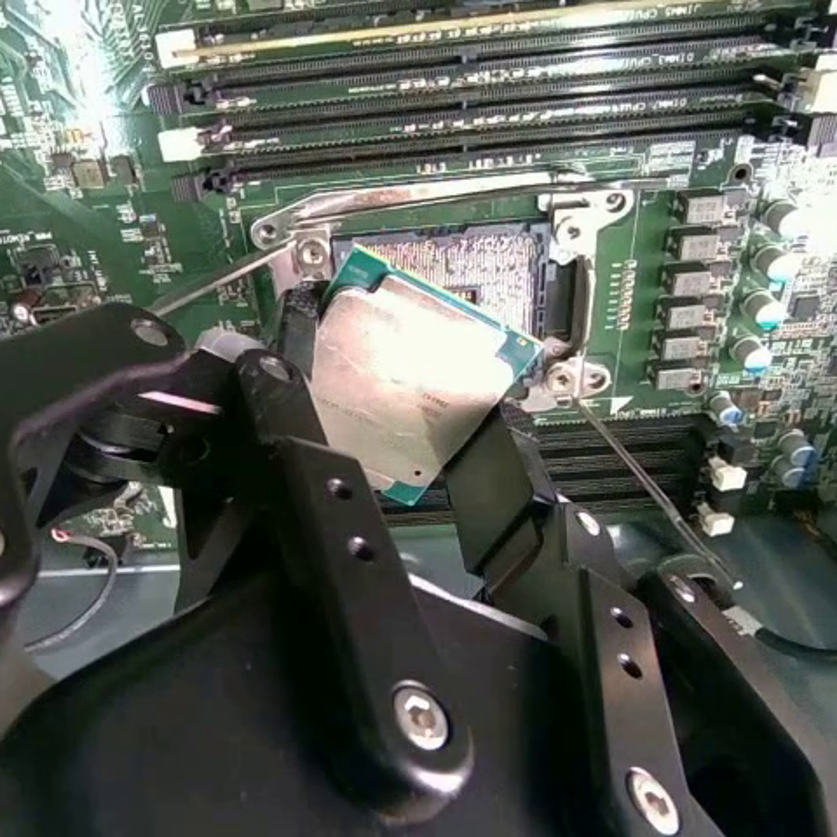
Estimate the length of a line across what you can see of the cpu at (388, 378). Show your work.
Actual size ≈ 4.2 cm
Edge pixels: (316, 339), (477, 427)
Size in pixels = sqrt((477 - 316)^2 + (427 - 339)^2) = 183 px
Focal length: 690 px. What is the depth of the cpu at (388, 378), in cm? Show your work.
Distance = focal length * actual size / size in pixels = 690 * 4.2 / 183 = 15.8 cm
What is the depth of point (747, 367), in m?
0.20
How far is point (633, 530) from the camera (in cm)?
25.0
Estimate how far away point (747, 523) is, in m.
0.24
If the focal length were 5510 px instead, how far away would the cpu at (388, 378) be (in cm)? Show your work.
Distance = focal length * actual size / size in pixels = 5510 * 4.2 / 183 = 126.5 cm
